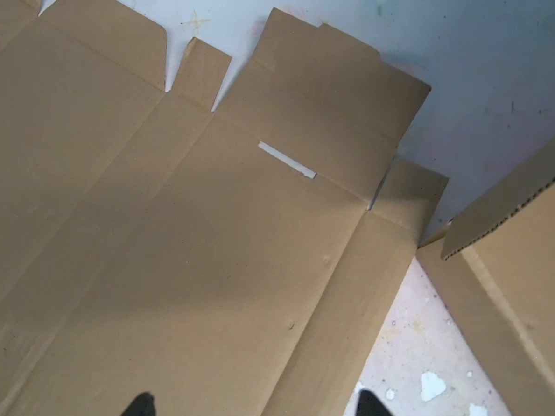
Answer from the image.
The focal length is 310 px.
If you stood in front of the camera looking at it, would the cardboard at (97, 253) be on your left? No.
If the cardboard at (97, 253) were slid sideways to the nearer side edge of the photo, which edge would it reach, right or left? Left.
